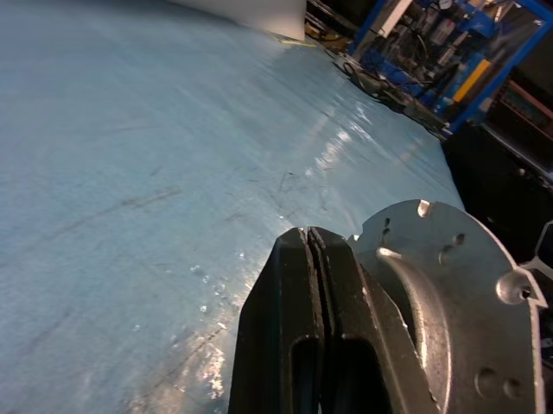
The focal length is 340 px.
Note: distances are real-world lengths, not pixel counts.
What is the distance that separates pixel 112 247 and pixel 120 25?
32.6 cm

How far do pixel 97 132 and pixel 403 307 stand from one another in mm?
216

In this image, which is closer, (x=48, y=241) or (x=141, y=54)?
(x=48, y=241)

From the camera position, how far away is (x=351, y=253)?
0.080 metres

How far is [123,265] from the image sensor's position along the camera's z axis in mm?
164

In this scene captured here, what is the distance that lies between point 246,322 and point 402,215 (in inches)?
3.27

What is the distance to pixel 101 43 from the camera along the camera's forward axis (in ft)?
1.062

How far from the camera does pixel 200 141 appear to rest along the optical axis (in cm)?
28.5

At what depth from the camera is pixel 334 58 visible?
104.1 cm

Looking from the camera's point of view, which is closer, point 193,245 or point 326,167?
point 193,245

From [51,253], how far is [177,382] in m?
0.079

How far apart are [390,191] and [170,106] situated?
287 mm

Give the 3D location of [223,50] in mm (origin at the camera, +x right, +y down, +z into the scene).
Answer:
(-79, -241, 512)

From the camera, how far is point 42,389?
0.113m

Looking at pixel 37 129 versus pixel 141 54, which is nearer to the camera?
pixel 37 129

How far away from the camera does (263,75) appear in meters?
0.524

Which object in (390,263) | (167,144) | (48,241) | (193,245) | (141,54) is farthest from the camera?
(141,54)

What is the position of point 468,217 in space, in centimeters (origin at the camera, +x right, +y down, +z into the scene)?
(6.1, 0.3, 10.7)

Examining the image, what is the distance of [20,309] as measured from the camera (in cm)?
12.7

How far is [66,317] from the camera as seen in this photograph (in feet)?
0.437

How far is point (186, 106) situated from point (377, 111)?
0.606 meters

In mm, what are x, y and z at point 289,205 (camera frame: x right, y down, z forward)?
(12, -3, 284)

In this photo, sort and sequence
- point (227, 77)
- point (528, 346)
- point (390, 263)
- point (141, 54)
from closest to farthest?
point (528, 346), point (390, 263), point (141, 54), point (227, 77)
